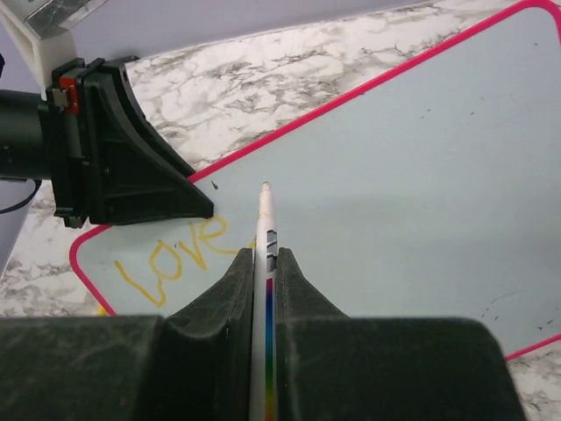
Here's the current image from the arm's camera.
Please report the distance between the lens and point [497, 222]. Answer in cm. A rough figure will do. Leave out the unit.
29
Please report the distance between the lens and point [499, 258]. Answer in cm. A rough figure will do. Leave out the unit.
30
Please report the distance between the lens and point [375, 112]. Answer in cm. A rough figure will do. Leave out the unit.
26
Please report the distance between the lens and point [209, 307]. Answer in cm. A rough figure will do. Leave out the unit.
9
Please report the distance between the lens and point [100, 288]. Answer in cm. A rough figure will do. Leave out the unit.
30
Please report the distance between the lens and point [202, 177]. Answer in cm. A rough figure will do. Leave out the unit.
27
